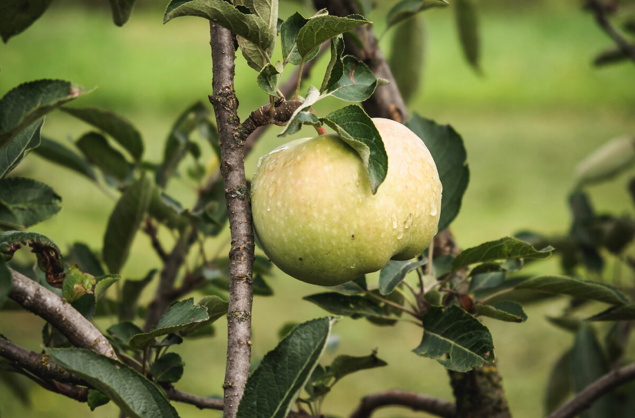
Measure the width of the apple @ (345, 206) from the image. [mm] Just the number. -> 76
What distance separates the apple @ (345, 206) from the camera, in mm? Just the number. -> 295
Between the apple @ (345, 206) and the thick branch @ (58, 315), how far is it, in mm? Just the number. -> 122
